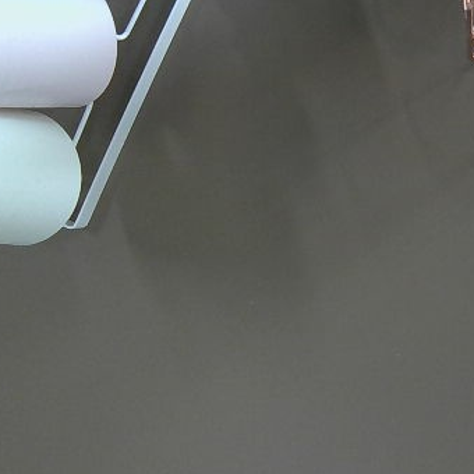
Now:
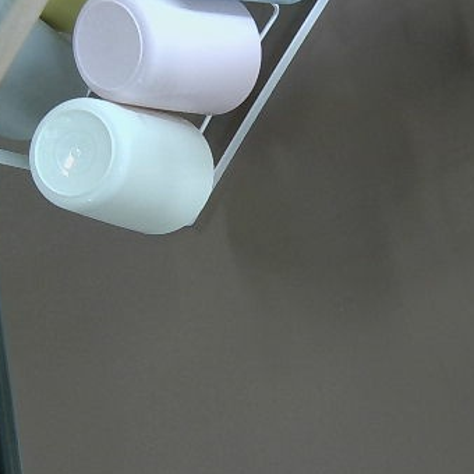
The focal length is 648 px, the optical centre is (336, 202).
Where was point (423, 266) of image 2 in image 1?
[333, 248]
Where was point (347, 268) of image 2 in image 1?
[254, 257]
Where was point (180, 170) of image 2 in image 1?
[32, 174]
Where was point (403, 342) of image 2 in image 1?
[319, 330]
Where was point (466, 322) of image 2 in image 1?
[383, 304]
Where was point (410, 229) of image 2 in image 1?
[316, 209]
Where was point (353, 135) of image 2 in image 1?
[247, 113]
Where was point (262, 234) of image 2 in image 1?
[161, 229]
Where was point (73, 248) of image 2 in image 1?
out of view
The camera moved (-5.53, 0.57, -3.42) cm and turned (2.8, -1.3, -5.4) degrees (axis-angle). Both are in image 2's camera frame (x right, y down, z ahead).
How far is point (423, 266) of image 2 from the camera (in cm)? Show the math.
In image 1: (333, 248)
Lens distortion: small
Without the rotation = (333, 248) rotated by (-2.8, 1.3, 5.4) degrees = (342, 280)
Disparity in x = 342 - 423 = -81 px
Pixels from centre = 342 - 336 = 6 px
Depth = (focal length * move right - pixels from centre * move ahead) / disparity = (648 * (-5.53) - 6 * (-3.42)) / (-81) = (-3583.44 - (-20.52)) / (-81) = -3562.92 / (-81) = 44.0 cm
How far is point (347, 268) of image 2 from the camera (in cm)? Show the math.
In image 1: (254, 257)
Lens distortion: small
Without the rotation = (254, 257) rotated by (-2.8, 1.3, 5.4) degrees = (262, 282)
Disparity in x = 262 - 347 = -85 px
Pixels from centre = 262 - 336 = -74 px
Depth = (focal length * move right - pixels from centre * move ahead) / disparity = (648 * (-5.53) - (-74) * (-3.42)) / (-85) = (-3583.44 - 253.08) / (-85) = -3836.52 / (-85) = 45.1 cm
